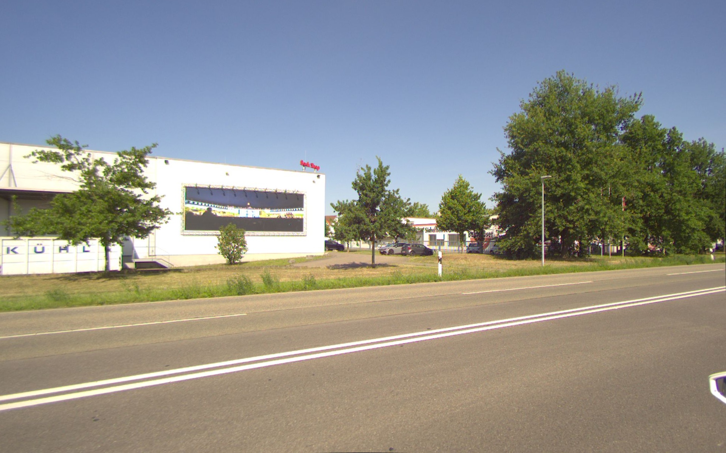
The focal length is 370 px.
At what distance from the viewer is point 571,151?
3272 cm

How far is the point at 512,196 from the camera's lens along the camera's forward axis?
1426 inches

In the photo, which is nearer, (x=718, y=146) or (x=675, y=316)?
(x=675, y=316)

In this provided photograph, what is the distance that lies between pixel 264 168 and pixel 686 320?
35407 mm

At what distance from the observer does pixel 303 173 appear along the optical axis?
39.4 meters

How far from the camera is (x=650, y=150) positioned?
38.9 m

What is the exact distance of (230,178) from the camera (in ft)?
117

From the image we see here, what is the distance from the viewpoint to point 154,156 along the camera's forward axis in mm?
32438

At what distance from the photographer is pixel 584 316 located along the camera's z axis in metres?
6.59

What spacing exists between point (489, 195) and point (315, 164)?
18950 millimetres

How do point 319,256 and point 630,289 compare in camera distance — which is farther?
point 319,256

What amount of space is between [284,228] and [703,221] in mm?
49632

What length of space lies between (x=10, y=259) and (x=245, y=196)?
57.4 ft

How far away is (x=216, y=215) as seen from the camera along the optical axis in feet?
115

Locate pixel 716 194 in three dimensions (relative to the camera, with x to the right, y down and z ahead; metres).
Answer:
(42.54, -4.00, 45.15)

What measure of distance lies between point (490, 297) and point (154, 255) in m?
31.7

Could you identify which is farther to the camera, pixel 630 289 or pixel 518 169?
pixel 518 169

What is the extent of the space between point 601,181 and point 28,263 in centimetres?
4063

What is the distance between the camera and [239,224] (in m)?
36.0

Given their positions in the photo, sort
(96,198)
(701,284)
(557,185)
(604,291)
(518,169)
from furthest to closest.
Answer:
(518,169) → (557,185) → (96,198) → (701,284) → (604,291)

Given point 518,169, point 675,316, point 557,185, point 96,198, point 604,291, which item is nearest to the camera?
point 675,316

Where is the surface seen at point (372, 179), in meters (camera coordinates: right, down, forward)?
(0.41, -2.95, 22.76)

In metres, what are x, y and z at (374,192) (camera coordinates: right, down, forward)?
(0.50, -2.13, 22.32)
